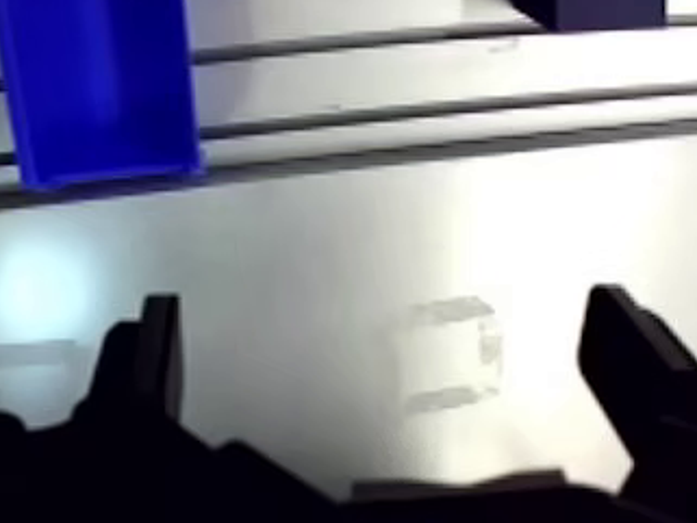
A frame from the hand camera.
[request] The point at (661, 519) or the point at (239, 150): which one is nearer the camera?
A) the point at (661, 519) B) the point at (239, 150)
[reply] A)
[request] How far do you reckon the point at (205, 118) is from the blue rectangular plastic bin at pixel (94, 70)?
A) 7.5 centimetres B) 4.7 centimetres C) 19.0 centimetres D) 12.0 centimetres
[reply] A)
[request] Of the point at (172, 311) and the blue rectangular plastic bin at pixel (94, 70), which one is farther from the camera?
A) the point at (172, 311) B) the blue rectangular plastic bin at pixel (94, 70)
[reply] B)
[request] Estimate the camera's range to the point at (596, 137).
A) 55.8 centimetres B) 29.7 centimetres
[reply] A)
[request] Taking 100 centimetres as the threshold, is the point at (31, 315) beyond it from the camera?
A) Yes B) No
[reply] B)
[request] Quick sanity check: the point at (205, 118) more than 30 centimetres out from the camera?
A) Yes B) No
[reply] A)
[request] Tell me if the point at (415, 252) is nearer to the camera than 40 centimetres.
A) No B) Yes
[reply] A)
